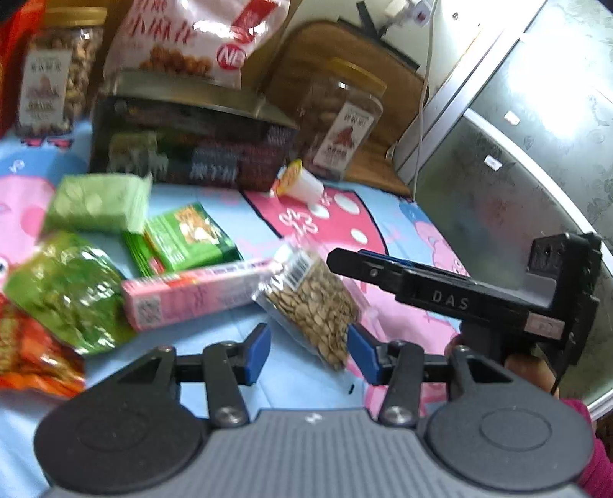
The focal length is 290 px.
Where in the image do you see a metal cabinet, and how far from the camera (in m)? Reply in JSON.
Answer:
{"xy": [517, 153], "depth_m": 0.455}

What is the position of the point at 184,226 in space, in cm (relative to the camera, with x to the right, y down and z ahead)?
(-9.5, -2.7, 19.5)

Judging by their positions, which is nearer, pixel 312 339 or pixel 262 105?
pixel 312 339

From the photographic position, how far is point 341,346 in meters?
0.209

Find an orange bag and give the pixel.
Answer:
(31, 353)

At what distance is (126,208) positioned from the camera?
166 millimetres

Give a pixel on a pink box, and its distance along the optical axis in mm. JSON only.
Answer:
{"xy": [192, 295], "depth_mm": 154}

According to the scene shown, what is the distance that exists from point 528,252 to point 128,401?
636mm

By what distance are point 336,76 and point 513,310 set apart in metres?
0.350

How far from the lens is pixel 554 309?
0.127m

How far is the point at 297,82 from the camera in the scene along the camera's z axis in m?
0.422

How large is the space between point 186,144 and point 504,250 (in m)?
0.595

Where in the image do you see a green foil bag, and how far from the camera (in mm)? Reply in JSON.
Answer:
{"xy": [69, 291], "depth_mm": 117}

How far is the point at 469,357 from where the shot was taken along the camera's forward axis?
0.275 ft

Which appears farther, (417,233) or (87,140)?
(417,233)

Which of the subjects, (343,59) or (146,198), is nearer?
(146,198)

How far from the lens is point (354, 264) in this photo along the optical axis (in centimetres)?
19.1

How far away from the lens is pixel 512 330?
136 millimetres

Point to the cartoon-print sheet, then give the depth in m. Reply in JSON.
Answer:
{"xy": [345, 218], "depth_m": 0.363}

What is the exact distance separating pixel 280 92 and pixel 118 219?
1.260 ft

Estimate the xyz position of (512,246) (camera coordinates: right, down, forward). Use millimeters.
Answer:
(415, -36, 490)

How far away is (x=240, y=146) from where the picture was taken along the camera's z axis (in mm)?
255
